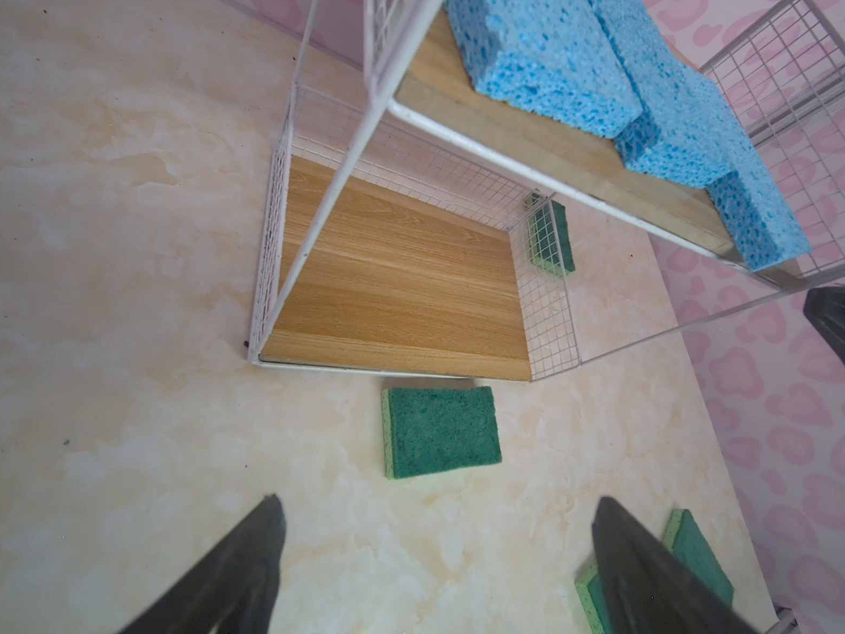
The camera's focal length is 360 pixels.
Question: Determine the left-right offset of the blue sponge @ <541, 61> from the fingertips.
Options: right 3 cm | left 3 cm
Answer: right 3 cm

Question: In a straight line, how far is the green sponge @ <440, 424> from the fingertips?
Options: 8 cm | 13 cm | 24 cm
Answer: 24 cm

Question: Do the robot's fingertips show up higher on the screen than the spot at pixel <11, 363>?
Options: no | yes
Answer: no

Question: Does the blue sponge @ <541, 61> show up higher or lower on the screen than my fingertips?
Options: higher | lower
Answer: higher

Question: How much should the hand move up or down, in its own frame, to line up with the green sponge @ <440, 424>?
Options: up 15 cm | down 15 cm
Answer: down 15 cm

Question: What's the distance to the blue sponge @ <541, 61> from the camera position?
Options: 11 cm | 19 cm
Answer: 11 cm

